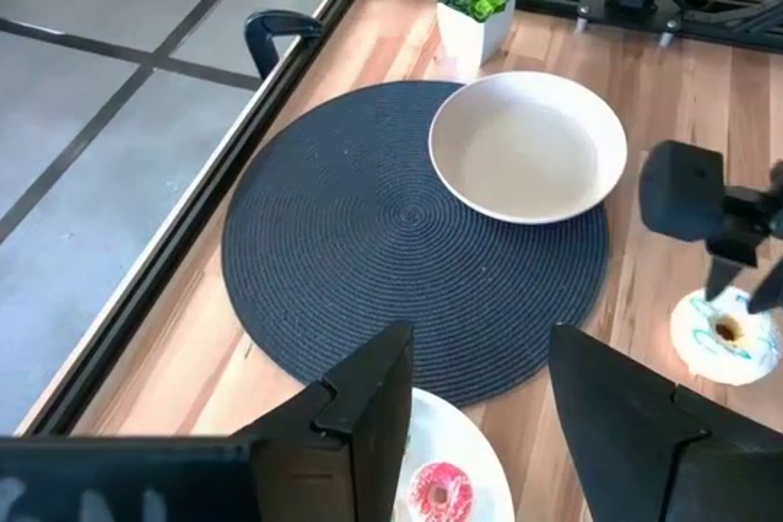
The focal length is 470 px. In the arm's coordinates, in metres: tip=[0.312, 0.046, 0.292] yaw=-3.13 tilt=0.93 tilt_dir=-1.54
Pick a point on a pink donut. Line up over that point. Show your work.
Pink donut: pixel (440, 486)
Spot straight below the gripper: (474, 502)
Offset right in the image: about -0.025 m
Offset up in the image: about 0.009 m
Image right, in the arm's axes = (cos(yaw), sin(yaw)) = (cos(-3.13), sin(-3.13)) = (-1.000, -0.012)
Image up, in the arm's axes = (-sin(yaw), cos(yaw)) = (0.012, -1.000)
Move = offset right * image right + offset up * image up = -0.025 * (-1.000, -0.012) + 0.009 * (0.012, -1.000) = (0.025, -0.009) m
Target = tip + move = (0.312, 0.046) + (0.025, -0.009) = (0.337, 0.037) m
Length of the move = sqrt(0.025^2 + (-0.009)^2) = 0.027 m
Lined up to begin with (within 0.02 m)? 0.027 >= 0.02, so no
